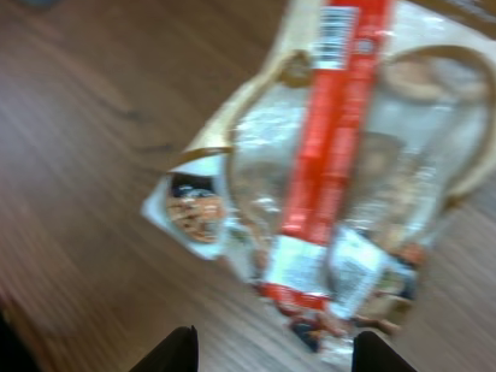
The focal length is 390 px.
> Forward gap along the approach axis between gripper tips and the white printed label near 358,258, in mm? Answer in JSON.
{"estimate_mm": 90}
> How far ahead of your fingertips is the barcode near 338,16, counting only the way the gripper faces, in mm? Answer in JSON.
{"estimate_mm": 140}
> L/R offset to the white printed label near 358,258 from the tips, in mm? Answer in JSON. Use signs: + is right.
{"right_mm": 38}
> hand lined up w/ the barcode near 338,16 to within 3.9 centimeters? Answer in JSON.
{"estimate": false}
